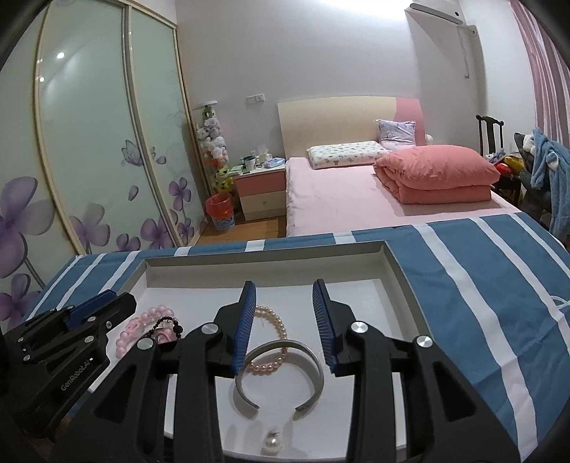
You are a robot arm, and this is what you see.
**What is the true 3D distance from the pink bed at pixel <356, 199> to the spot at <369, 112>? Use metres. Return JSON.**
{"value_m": 1.23}

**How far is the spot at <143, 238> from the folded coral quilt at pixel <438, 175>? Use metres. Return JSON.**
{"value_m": 1.73}

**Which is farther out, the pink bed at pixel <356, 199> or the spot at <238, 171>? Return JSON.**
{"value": "spot at <238, 171>"}

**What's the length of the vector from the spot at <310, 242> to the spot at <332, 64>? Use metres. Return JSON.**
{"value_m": 2.10}

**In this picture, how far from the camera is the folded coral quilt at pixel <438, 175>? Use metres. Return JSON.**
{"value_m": 0.86}

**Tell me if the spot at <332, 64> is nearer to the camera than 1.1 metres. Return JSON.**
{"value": false}

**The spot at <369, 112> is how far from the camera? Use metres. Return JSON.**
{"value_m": 1.76}

